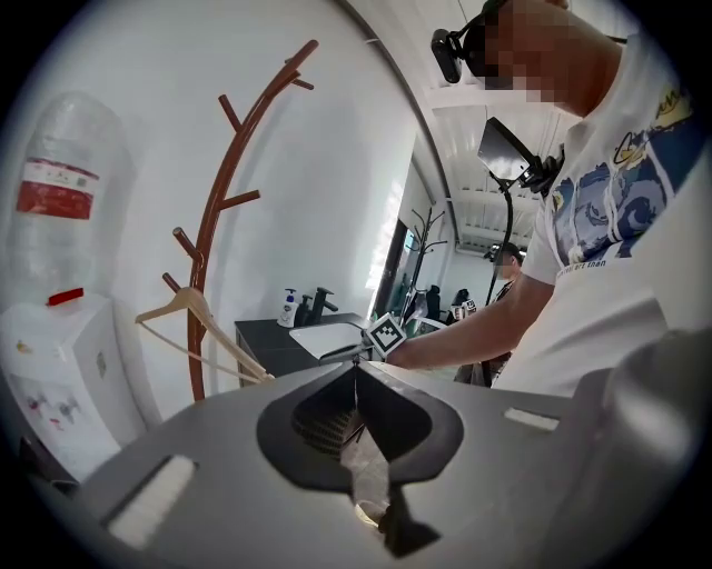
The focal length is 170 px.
Input: How distant is the point at 391,235 from the point at 211,249 (inches)?
Output: About 48.5in.
Input: Compute the depth of the point at 391,235 in camera coordinates. (Unit: inches)
Output: About 54.0in.
Input: Depth check: is the point at 290,357 in front of the point at 231,155 from the camera's point of view? Reply YES or NO.
Output: NO.
Input: Depth of the point at 211,249 from the viewer (inches)?
Output: About 18.3in.
Input: The point at 272,305 — depth (inches)?
Output: About 27.9in.
Input: Quick one: how much further out is the point at 406,230 than the point at 298,213 (inches)?
Output: About 56.5in.
